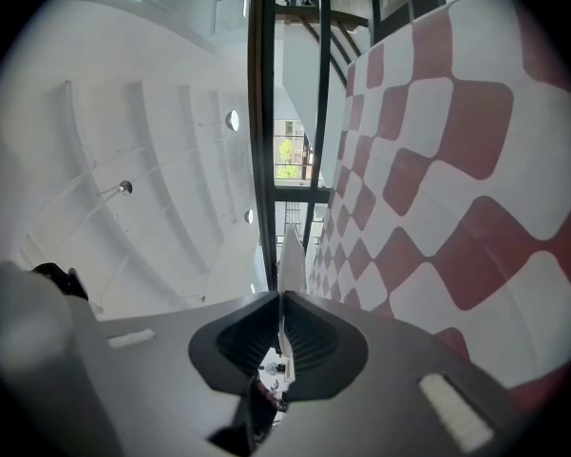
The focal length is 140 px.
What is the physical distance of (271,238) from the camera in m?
0.779

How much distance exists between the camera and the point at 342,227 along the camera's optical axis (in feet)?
1.302

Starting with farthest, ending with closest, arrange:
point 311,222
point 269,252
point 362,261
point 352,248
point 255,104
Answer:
point 269,252
point 311,222
point 255,104
point 352,248
point 362,261

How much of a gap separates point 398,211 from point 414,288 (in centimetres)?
10.6

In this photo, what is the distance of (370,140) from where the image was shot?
0.233 m

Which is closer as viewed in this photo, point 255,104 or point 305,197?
point 255,104

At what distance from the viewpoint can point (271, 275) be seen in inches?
39.60

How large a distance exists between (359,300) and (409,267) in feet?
0.529

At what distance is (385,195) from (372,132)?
12.9 centimetres

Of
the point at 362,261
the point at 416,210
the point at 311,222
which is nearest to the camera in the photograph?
the point at 416,210

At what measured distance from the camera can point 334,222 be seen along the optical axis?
0.460 meters

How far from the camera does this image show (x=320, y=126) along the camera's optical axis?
442 millimetres

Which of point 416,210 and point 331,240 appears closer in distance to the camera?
point 416,210

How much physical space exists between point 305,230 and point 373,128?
576mm

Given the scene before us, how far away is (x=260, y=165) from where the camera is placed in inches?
20.49

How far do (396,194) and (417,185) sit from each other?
41 millimetres

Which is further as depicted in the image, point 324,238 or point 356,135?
point 324,238

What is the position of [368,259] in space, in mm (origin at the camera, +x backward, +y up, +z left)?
(-254, -61, -160)

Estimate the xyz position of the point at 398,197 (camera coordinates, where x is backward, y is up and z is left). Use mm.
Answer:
(-173, 44, -162)

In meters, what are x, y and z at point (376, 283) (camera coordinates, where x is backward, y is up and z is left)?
(-0.219, -0.097, -0.159)

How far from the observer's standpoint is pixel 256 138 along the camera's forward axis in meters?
0.454

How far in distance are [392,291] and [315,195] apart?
495mm

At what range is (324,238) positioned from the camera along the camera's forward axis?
1.912 feet
